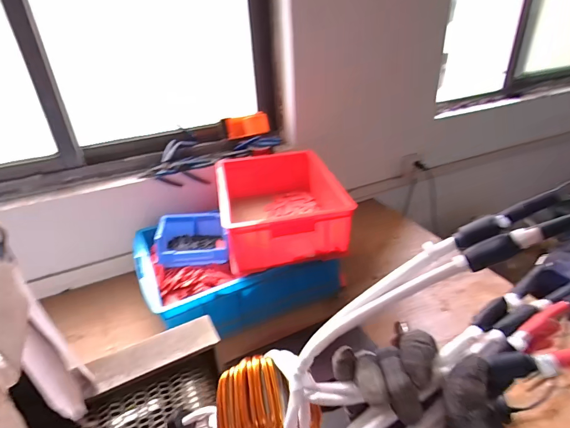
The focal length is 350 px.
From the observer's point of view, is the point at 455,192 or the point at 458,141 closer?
the point at 455,192

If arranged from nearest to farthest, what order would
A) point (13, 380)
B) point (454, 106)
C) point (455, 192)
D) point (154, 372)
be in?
point (13, 380) < point (154, 372) < point (455, 192) < point (454, 106)

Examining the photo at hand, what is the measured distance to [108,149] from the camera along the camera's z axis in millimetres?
1091

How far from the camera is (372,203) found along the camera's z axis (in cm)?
149.9

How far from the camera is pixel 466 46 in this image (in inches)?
66.77

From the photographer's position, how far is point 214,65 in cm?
115.6

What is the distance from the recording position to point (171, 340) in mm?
616

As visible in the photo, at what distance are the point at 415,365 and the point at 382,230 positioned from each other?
130.5cm

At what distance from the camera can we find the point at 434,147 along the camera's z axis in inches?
70.01

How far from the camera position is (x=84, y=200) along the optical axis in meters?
1.028

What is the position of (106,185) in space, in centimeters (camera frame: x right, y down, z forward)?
(-52.3, -8.4, 103.8)

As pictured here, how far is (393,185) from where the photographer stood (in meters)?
1.551

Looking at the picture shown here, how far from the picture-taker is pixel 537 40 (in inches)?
67.61

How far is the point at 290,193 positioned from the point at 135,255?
510mm

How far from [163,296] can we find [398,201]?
3.673ft

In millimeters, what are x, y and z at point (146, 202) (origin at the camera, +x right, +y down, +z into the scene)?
(-422, -36, 1076)

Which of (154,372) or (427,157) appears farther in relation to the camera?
(427,157)

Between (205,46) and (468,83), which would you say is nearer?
(205,46)

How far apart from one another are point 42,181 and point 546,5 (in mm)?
2136

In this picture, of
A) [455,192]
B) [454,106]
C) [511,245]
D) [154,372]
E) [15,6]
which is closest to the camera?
[511,245]

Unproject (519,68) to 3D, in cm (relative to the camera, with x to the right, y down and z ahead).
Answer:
(106.0, -65.9, 160.1)

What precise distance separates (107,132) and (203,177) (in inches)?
12.41

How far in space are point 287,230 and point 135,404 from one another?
1.431 ft
